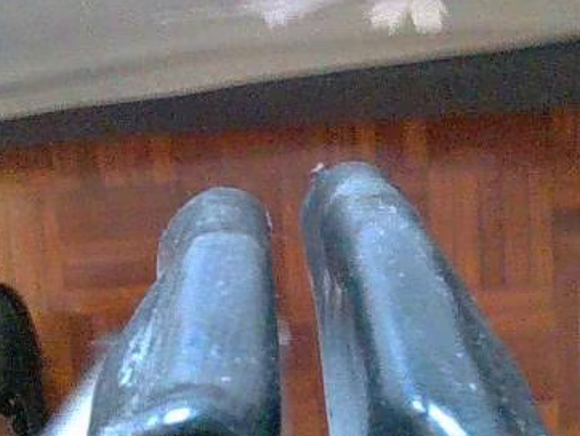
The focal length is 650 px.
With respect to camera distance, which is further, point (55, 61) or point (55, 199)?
point (55, 199)

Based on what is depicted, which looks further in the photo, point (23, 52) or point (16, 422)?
point (16, 422)

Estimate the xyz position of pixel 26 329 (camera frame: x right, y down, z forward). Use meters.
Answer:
(-0.282, 0.118, 0.673)

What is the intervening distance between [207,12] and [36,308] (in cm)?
45.6

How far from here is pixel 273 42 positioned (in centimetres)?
36.8

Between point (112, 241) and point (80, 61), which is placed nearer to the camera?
point (80, 61)

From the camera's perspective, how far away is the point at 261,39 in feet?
1.193

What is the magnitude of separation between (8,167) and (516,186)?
1.748 feet

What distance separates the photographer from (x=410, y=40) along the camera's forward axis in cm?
38.8

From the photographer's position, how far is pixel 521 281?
0.700 metres

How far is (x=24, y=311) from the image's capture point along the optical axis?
0.671m

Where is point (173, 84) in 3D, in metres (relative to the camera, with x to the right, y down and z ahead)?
(-0.072, -0.081, 0.400)

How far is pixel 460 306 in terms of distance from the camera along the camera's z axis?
6.5cm

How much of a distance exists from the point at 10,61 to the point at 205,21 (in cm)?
10.5

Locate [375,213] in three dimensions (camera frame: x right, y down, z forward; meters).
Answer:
(0.010, 0.000, 0.076)

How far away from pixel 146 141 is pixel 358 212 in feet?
2.042

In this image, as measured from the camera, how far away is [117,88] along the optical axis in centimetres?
39.5

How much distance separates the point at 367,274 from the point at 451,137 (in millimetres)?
651

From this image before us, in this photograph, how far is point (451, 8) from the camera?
354 mm

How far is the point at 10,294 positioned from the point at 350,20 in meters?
0.491

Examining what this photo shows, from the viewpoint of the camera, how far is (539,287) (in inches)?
27.65
